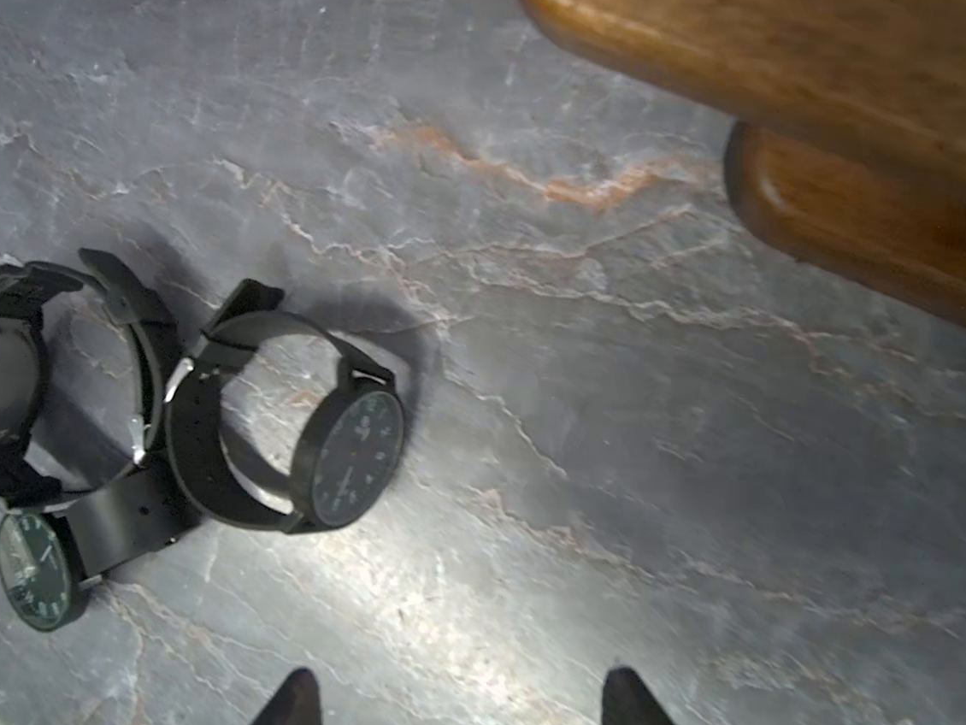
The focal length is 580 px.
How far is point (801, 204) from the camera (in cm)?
14.5
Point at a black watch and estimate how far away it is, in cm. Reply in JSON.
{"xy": [346, 455], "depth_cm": 15.6}
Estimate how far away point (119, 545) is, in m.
0.162
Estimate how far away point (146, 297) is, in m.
0.183
